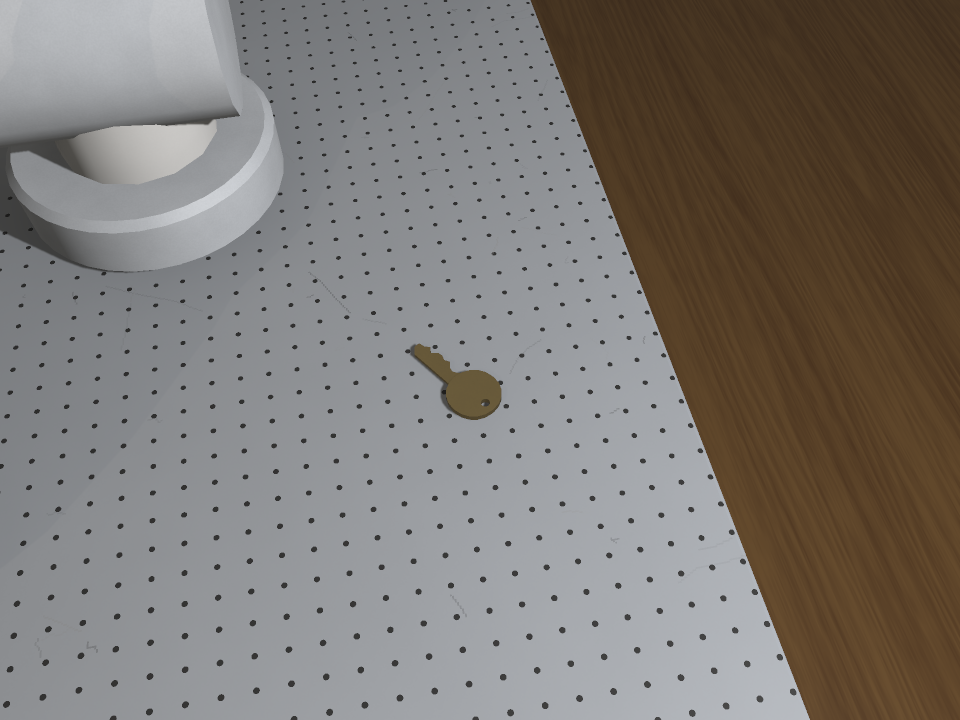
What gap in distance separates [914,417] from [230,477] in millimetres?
1222

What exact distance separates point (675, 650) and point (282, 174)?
12.12 inches

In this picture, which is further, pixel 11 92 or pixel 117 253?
pixel 117 253

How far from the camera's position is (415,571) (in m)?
0.358

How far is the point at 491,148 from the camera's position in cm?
49.9

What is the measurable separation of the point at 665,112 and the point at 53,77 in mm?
1521

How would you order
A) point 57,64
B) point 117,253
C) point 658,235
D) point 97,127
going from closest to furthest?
point 57,64 → point 97,127 → point 117,253 → point 658,235

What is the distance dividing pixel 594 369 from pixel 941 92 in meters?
1.691

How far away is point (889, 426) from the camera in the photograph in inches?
52.66

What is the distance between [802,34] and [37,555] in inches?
74.80

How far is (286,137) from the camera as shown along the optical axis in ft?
1.658

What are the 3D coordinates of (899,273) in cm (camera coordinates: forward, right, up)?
(150.8, 69.8, 14.4)

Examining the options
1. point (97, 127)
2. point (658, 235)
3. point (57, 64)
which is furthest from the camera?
point (658, 235)

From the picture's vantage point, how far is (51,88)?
372 millimetres

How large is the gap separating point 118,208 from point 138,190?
1.4cm

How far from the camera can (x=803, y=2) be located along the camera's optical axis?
1.951 metres

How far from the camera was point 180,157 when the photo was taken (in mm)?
437

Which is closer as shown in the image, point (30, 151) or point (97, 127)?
point (97, 127)

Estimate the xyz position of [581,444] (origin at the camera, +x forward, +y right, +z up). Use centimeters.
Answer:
(39.0, 4.4, -3.6)

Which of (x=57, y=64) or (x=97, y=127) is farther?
(x=97, y=127)

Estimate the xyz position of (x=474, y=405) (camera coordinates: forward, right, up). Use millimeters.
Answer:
(399, -2, -20)

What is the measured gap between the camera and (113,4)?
0.359 metres

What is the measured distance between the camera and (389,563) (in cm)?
36.0
